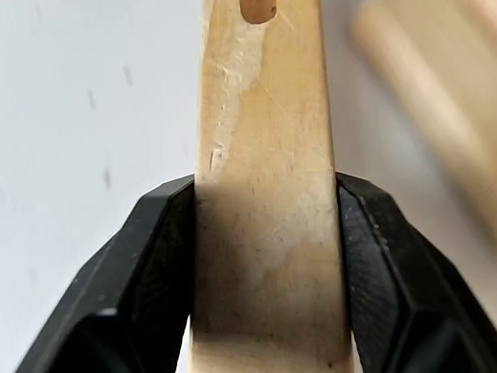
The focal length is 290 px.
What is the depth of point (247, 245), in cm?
7.5
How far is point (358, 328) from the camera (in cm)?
6.7
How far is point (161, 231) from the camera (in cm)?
6.6
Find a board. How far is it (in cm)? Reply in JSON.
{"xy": [271, 314], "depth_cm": 7.2}
